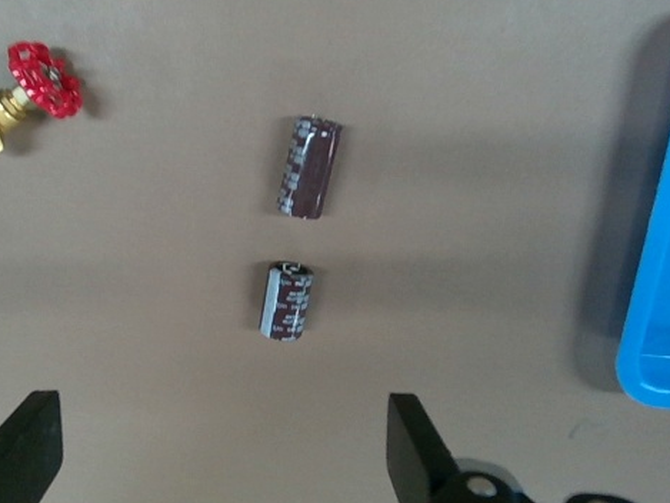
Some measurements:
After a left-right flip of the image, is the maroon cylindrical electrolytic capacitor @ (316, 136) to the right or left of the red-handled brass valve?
left
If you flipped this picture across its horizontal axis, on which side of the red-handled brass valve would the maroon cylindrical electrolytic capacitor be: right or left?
right
